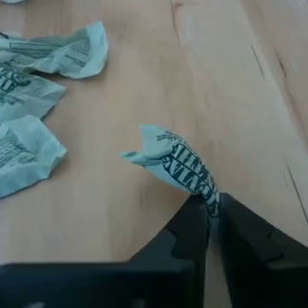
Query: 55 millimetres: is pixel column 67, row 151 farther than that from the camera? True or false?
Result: True
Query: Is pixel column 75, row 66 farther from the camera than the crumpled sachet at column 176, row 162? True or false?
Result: True
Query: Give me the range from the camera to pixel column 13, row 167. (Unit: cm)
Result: 11.8 centimetres
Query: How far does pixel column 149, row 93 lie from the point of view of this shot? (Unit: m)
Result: 0.140 metres
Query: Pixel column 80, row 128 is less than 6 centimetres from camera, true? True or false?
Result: False
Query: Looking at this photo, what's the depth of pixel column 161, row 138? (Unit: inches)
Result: 4.0 inches
